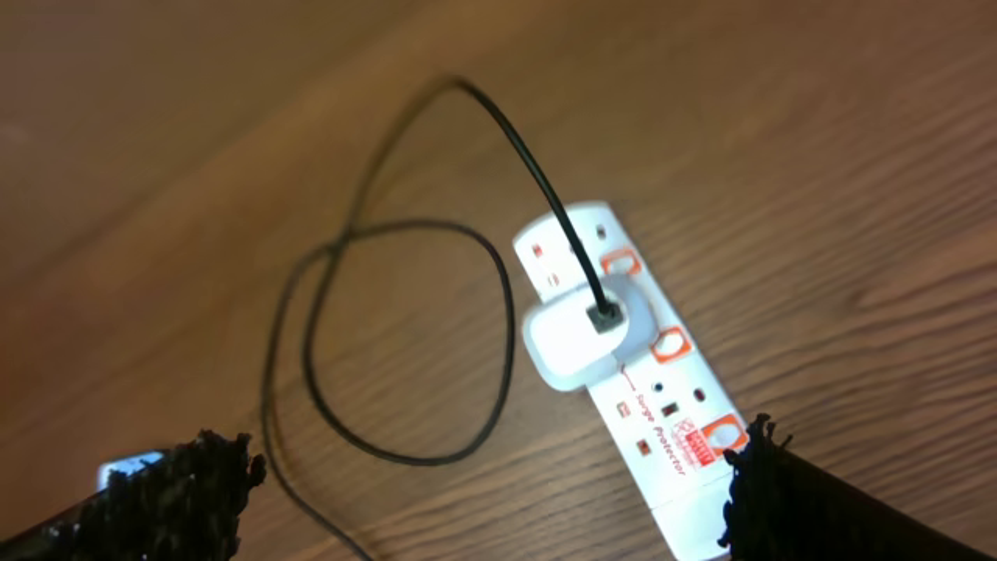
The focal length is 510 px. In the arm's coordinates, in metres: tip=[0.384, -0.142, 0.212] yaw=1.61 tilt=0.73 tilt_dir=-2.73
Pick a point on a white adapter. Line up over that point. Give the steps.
White adapter: pixel (574, 338)
Spot straight below the gripper: (611, 423)
Error right in the image ≈ -0.013 m
Error up in the image ≈ 0.045 m
Image right, in the arm's axes = (cos(yaw), sin(yaw)) = (cos(1.61), sin(1.61)) = (-0.039, 0.999)
Image up, in the arm's axes = (-sin(yaw), cos(yaw)) = (-0.999, -0.039)
Move = error right × image right + error up × image up = -0.013 × (-0.039, 0.999) + 0.045 × (-0.999, -0.039) = (-0.044, -0.015) m
Goal = tip + move = (0.384, -0.142) + (-0.044, -0.015) = (0.340, -0.157) m
Length of the move = √((-0.044)² + (-0.015)²) = 0.046 m
Lined up to begin with (within 0.02 m)? 0.046 ≥ 0.02, so no
